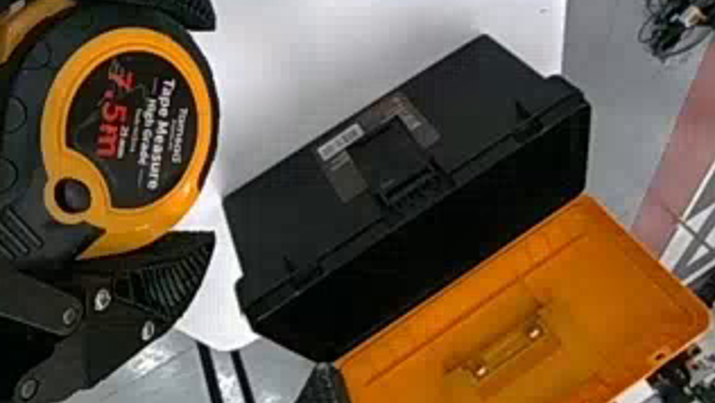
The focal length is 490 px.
Input: Determine the physical width of the tape measure. Measure in cm.
Output: 6.2
Input: Compute the depth of the tape measure in camera coordinates. Measure in cm.
Output: 13.6
